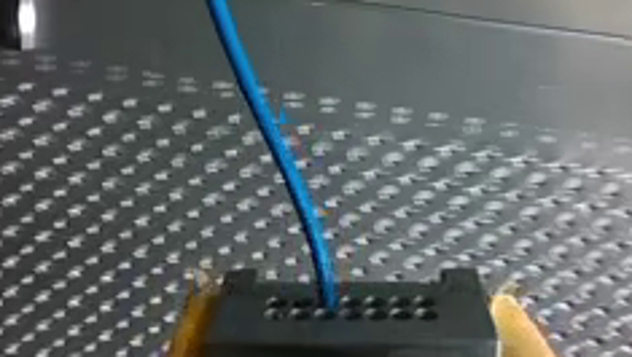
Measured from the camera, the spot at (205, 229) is 0.477 m away.
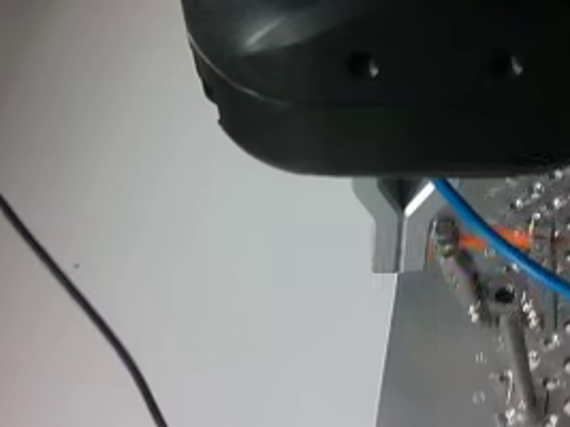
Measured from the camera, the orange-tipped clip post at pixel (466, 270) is 0.188 m away.
